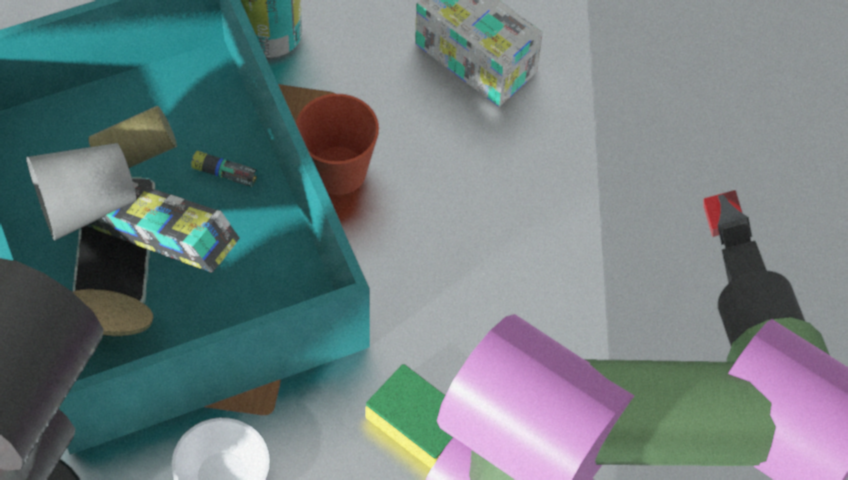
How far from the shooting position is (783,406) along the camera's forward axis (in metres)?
1.454

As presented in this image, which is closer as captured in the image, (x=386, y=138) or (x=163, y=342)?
(x=163, y=342)

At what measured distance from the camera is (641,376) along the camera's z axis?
1.451 m

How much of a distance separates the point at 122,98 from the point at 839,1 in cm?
154.8

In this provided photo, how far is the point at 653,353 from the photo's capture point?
9.031ft

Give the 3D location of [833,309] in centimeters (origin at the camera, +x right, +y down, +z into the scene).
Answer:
(61.4, 10.4, 279.6)

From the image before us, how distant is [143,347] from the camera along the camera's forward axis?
178.5cm

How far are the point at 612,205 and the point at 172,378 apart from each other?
1.312 m

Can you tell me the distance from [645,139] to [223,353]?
1.387m

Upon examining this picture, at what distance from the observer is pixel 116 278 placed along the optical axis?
181.2cm

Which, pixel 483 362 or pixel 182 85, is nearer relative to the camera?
pixel 483 362

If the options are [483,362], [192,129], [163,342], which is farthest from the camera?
[192,129]

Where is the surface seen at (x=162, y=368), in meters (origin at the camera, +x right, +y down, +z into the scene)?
(-0.233, 0.114, 1.660)

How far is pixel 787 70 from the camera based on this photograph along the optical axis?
3.011m

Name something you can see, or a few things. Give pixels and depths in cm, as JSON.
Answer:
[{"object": "cup", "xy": [339, 139], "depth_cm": 189.2}, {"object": "box", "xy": [172, 227], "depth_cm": 171.6}]

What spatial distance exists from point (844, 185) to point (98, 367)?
1501 mm

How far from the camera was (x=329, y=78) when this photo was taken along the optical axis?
1947mm

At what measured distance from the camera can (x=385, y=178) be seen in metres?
1.889
